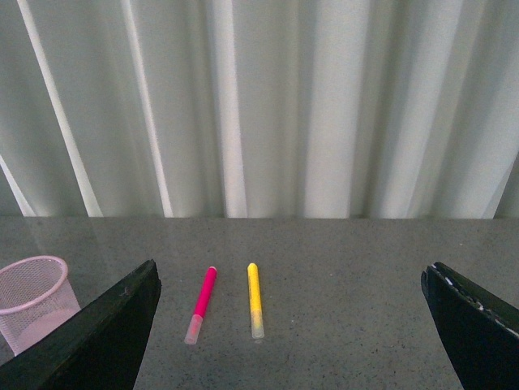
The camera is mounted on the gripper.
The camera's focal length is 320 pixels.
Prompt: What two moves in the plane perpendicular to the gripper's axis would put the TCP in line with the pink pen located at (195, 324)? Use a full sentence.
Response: To line the gripper up with the pink pen located at (195, 324) in its own frame, it should move 9.4cm left and 29.0cm down.

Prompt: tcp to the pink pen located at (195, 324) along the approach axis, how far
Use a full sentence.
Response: Projected onto the approach axis, the distance from the fingertips to the pink pen located at (195, 324) comes to 21.2cm.

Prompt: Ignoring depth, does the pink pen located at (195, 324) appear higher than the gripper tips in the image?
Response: No.

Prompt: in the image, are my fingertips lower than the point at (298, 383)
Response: No.

